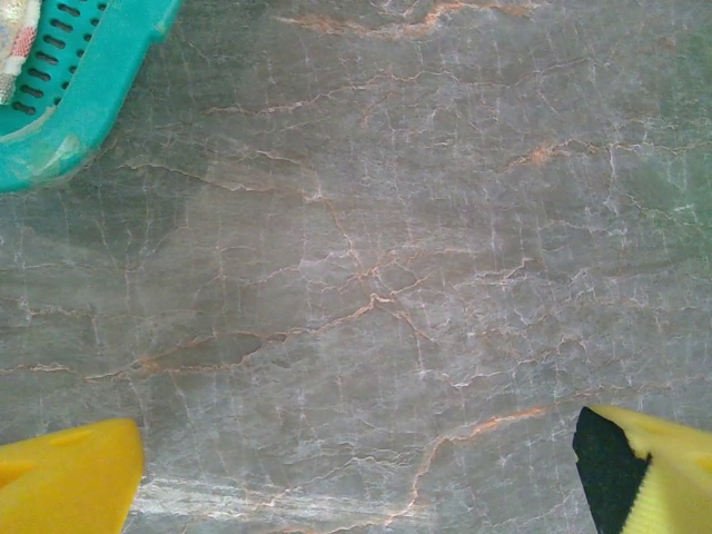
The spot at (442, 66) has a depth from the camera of 10.8 in.
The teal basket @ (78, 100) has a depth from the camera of 4.7 in.
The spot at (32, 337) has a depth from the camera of 8.0 in.
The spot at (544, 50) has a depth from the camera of 11.7 in.
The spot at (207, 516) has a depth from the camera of 8.6 in.
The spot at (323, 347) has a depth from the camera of 9.5 in.
